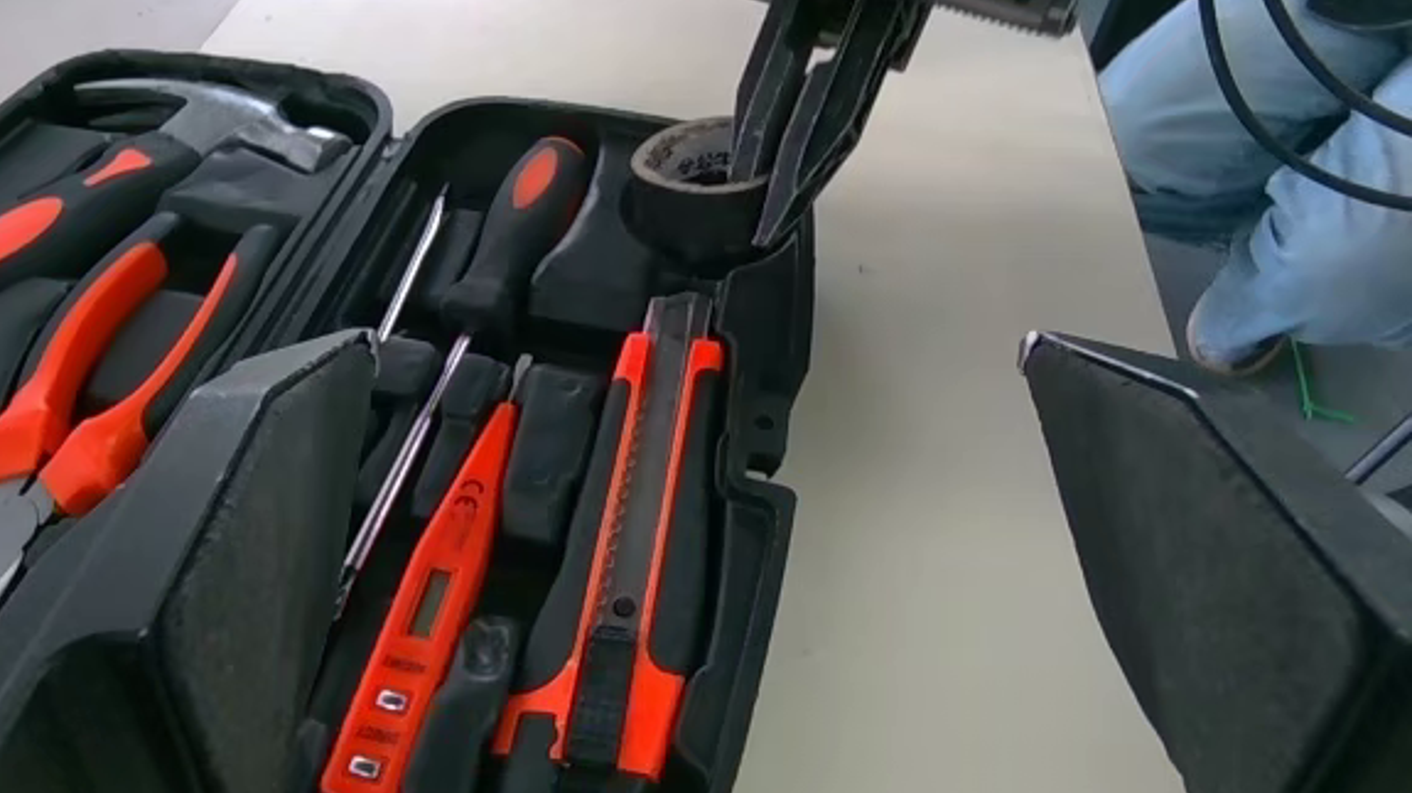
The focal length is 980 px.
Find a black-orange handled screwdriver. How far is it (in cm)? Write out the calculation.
Position in the image: (617, 632)
Edges: (563, 560), (701, 605)
Apparent size = √((701 - 563)² + (605 - 560)²) = 145 px
Real size ≈ 3.4 cm
Distance = focal length · real size / apparent size = 980 · 3.4 / 145 = 23.0 cm
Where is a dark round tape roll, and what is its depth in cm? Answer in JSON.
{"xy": [688, 214], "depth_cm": 28.7}
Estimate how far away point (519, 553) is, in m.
0.241
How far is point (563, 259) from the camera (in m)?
0.297
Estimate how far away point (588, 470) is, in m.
0.252
